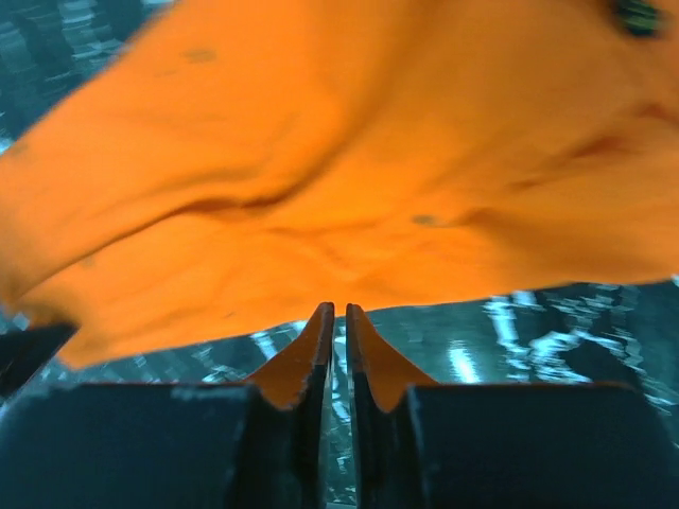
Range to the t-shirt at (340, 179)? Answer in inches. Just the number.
9.3
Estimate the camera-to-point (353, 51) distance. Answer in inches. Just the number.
7.8
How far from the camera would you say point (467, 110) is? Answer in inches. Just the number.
7.6
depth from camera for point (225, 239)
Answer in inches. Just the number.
11.7
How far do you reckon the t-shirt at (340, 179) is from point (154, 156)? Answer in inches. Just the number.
5.3
